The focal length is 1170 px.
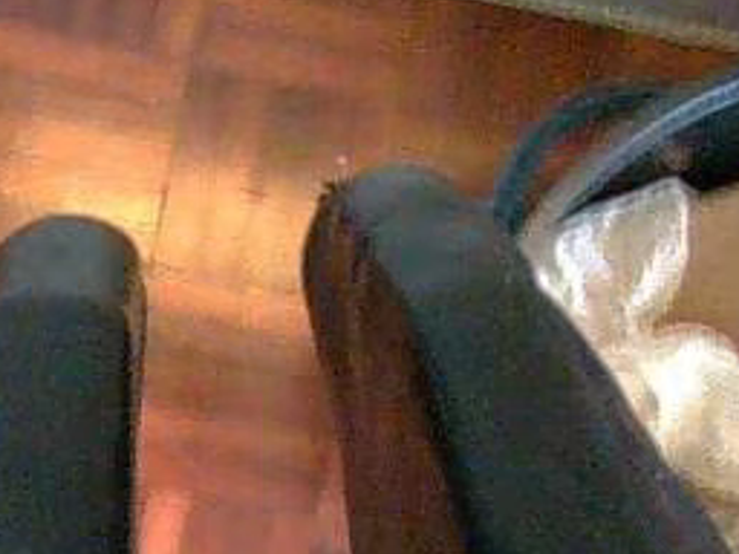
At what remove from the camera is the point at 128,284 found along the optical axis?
87 millimetres

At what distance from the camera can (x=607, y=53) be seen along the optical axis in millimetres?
710

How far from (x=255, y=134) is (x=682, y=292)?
27.7cm

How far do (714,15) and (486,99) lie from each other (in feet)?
0.420

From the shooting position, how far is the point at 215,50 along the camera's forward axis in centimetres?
68.6

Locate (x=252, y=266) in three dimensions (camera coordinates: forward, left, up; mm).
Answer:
(686, 69, 5)

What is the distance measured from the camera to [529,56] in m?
0.703

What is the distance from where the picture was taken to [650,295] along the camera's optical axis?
0.509 meters

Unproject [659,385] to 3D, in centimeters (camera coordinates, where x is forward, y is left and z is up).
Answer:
(51.1, -12.1, -4.7)

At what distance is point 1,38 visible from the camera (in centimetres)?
67.2

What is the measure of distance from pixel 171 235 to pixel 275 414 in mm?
122

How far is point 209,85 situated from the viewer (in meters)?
0.685

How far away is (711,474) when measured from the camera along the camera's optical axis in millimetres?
521

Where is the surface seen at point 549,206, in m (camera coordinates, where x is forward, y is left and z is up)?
(0.419, -0.061, 0.024)

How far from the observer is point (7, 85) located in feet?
2.204
